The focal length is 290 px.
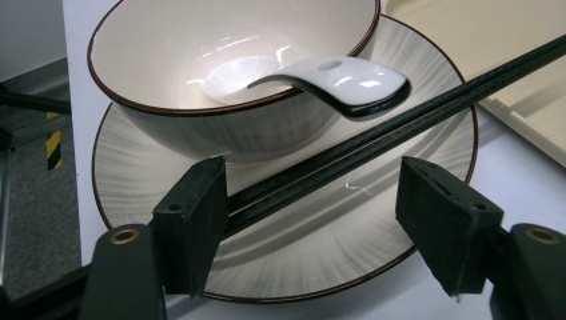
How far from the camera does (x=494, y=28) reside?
0.194m

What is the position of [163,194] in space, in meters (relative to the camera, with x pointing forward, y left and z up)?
(0.145, 0.060, -0.017)

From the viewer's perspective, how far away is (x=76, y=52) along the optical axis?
0.811 ft

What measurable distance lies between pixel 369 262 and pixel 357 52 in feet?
0.235

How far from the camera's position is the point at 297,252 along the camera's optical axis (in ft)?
0.407

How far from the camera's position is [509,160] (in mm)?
143

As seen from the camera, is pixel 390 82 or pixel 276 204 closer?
pixel 390 82

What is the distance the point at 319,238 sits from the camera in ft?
0.419

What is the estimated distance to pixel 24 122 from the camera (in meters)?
1.242

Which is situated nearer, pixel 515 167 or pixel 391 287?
pixel 391 287

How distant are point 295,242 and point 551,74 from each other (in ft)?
0.581

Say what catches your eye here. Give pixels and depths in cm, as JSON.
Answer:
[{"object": "chopsticks", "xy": [402, 127], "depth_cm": 9.8}, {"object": "white spoon", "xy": [334, 75], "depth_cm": 6.9}]

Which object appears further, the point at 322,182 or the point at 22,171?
the point at 22,171

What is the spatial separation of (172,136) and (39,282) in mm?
1062

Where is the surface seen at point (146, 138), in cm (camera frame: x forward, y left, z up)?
(16.1, 7.7, 1.2)

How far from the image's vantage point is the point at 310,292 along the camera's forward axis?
95mm

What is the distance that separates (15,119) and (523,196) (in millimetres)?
1711

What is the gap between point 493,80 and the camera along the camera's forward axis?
110mm
